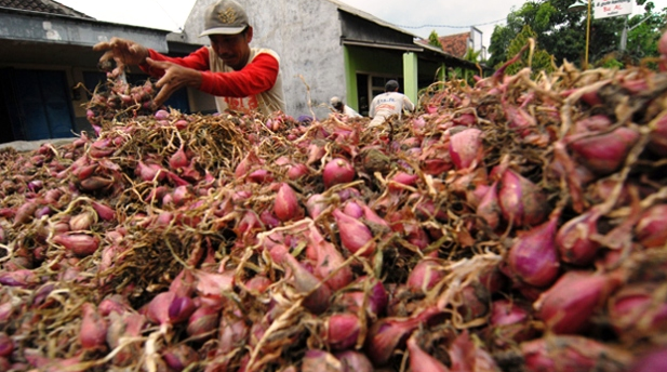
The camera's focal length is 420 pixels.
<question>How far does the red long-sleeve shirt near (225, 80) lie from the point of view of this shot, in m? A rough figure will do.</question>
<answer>Around 1.58 m.</answer>
